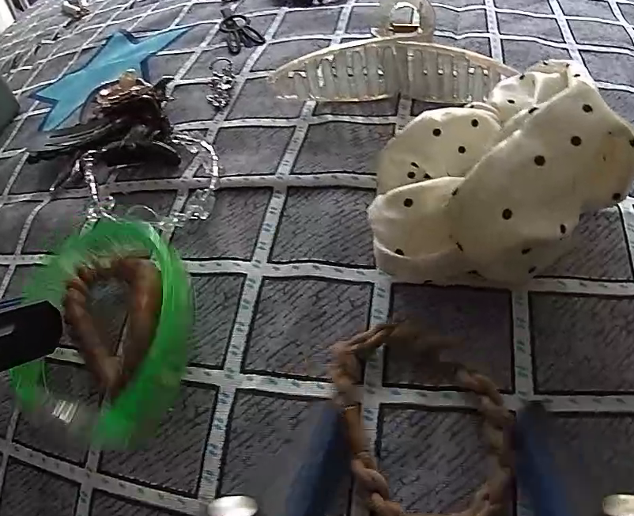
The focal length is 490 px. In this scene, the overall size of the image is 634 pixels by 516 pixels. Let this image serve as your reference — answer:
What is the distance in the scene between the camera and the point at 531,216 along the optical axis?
0.341 ft

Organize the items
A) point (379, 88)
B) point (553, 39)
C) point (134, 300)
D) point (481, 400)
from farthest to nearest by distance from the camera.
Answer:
point (553, 39) > point (379, 88) > point (134, 300) > point (481, 400)

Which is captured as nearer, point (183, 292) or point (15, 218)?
point (183, 292)

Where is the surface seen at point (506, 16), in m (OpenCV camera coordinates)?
(0.102, -0.144, 0.244)

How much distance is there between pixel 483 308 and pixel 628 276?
0.169ft

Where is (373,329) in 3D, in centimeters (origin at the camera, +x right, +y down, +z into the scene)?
(1.6, 2.1, 14.0)

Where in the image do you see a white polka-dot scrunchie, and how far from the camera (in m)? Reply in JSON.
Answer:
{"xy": [502, 182], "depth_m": 0.105}

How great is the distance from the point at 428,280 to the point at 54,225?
17.0 centimetres

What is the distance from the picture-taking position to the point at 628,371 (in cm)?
11.5

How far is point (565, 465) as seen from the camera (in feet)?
0.256

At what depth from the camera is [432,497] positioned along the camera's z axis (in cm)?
10.9

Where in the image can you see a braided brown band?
[432, 435]

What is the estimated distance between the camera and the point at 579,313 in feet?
0.428

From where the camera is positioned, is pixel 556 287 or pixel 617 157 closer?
pixel 617 157

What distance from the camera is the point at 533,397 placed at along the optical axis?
11.9 cm

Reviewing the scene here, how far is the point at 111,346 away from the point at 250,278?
54 mm

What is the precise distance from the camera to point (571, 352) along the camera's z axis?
124 millimetres

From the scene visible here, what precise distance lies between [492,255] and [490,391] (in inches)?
1.49

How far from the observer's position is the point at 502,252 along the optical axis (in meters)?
0.112
